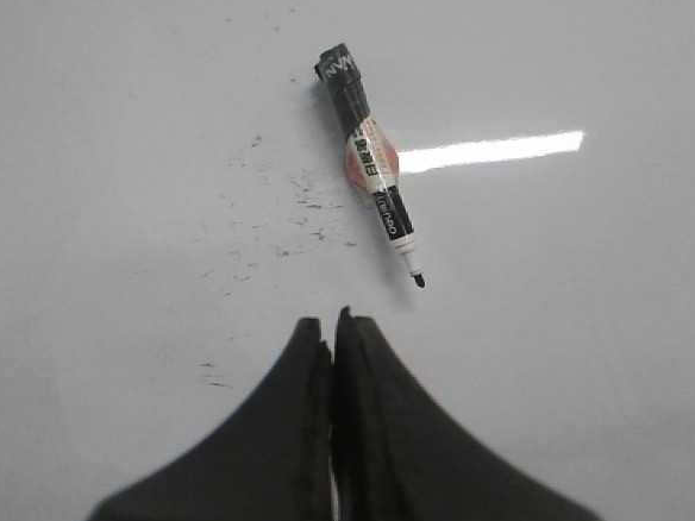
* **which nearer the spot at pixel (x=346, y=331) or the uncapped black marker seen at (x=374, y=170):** The spot at pixel (x=346, y=331)
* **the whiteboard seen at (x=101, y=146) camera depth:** 336 millimeters
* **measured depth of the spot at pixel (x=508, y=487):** 65 millimeters
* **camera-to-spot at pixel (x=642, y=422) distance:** 347 millimeters
